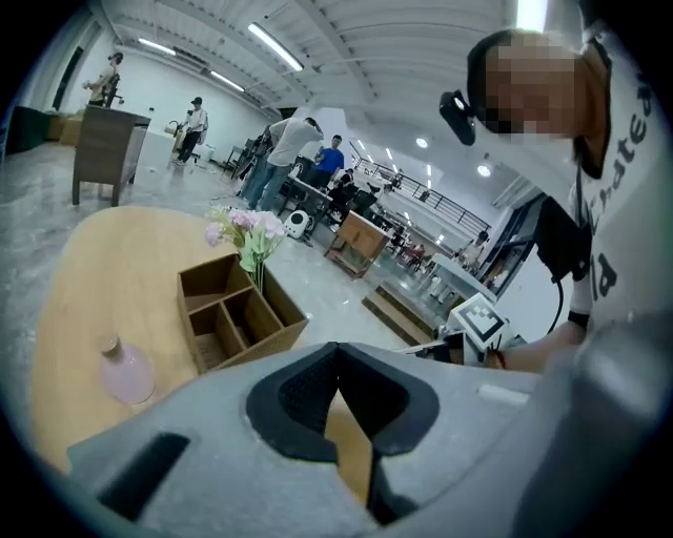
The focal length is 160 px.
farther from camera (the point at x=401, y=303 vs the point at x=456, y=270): the point at x=456, y=270
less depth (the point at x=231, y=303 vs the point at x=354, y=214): the point at x=231, y=303
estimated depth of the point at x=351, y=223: 6.7 feet
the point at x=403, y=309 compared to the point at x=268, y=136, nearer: the point at x=403, y=309
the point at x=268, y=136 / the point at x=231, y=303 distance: 9.9 feet
